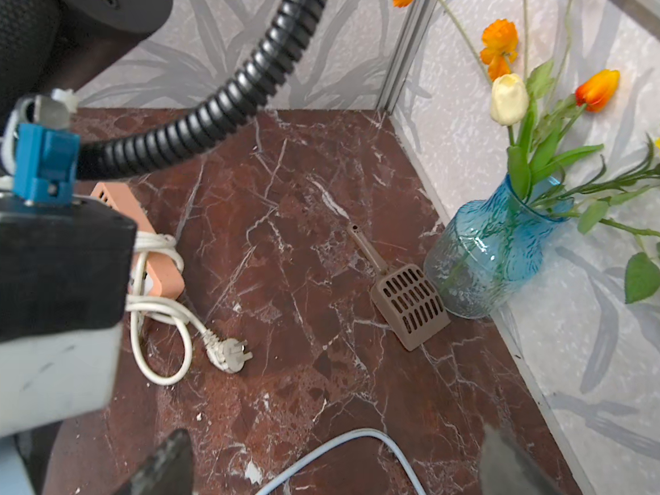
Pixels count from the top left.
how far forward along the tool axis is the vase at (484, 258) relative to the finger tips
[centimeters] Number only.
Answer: 35.3
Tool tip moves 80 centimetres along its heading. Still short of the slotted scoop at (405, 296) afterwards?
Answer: no
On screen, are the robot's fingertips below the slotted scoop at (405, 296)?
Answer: yes
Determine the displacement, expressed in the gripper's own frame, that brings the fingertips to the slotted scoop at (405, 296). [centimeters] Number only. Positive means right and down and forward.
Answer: [9.5, 23.0, 37.2]
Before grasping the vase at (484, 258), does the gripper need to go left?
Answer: no
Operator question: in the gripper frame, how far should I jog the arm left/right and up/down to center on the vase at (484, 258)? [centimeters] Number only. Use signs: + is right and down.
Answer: [18.6, 16.0]
